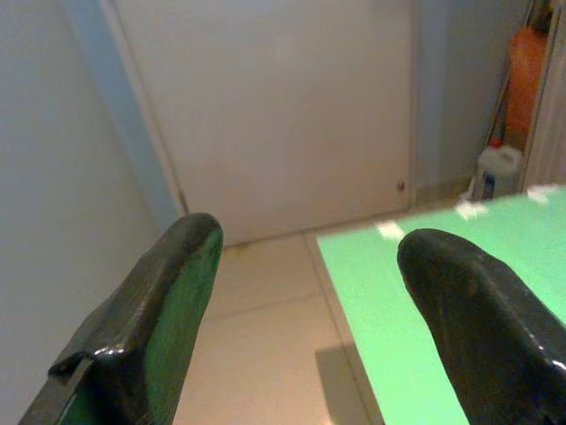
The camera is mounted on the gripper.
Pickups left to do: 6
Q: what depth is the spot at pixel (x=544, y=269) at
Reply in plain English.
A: The distance from the camera to the spot at pixel (x=544, y=269) comes out to 0.444 m.
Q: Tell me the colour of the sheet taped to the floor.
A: The sheet on the floor is green.
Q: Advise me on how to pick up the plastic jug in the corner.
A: Keep it upright and grip it firmly.
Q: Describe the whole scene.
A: The view looks across a tiled floor towards a pale door, with plain walls on either side. A flat green sheet is fixed to the floor on the right with pale patches along its edge, and a plastic jug and something orange are in the far right corner. Two dark gripper fingers reach in from the bottom of the view.
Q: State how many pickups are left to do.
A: There are 6 pickups left to do.
